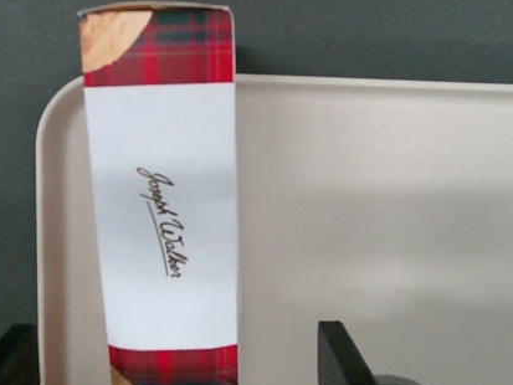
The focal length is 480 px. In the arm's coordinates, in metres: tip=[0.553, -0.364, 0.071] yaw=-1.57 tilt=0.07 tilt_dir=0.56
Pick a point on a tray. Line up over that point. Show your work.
Tray: at (422, 214)
Where the gripper would land: (174, 324)
Gap right in the picture: about 0.109 m
Gap up in the picture: about 0.024 m
Picture right, in the arm's axes = (cos(yaw), sin(yaw)) = (cos(-1.57), sin(-1.57)) = (0.001, -1.000)
Picture up, in the arm's axes = (-sin(yaw), cos(yaw)) = (1.000, 0.001)
Move = gap right * picture right + gap up * picture up = 0.109 * (0.001, -1.000) + 0.024 * (1.000, 0.001) = (0.024, -0.109) m
New position = tip + move = (0.553, -0.364) + (0.024, -0.109) = (0.577, -0.473) m
Length of the move = sqrt(0.024^2 + (-0.109)^2) = 0.112 m
Lined up already (within 0.02 m)? 0.112 >= 0.02, so no
